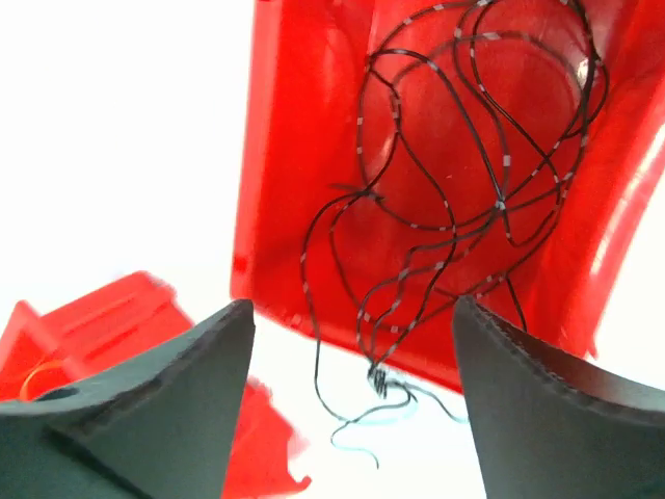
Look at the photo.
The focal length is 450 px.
From the camera, how far is the spot at x=355, y=211? I need it in cm.
22.1

Determine whether the spot at x=101, y=74 is positioned at a distance of less than 50 centimetres from the camera.
yes

Quick check: how far is the spot at x=440, y=213 from the spot at x=101, y=74? I need it in cm.
21.2

Roughly how much farther back than the spot at x=250, y=151 is the spot at x=440, y=213? I need it in cm.
5.7

